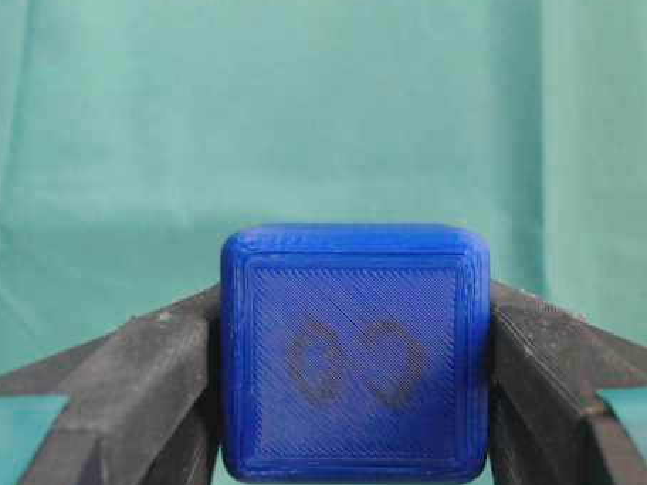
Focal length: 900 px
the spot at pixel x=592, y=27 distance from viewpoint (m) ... 0.430
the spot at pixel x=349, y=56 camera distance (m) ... 0.425
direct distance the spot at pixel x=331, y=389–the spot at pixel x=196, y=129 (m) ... 0.294
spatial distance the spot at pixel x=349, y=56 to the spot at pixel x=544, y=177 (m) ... 0.106
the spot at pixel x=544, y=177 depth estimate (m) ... 0.414
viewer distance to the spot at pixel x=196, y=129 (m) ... 0.417
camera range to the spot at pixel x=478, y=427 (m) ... 0.138
